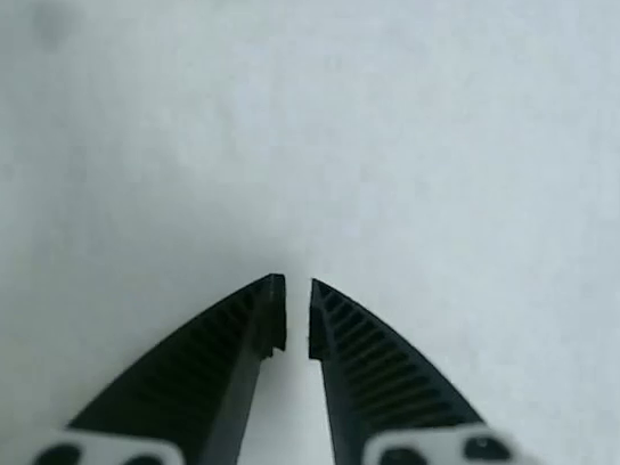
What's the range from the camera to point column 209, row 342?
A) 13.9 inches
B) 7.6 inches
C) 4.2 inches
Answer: C) 4.2 inches
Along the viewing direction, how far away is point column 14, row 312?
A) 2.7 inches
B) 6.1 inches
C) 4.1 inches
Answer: B) 6.1 inches
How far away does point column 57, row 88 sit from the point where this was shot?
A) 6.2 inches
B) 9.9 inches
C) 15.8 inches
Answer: A) 6.2 inches
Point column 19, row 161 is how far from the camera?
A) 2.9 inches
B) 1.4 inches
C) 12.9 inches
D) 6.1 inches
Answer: D) 6.1 inches
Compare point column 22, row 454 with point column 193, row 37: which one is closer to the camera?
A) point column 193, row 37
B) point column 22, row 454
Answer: B) point column 22, row 454
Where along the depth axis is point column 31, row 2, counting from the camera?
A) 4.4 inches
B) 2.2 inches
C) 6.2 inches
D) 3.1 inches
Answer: C) 6.2 inches
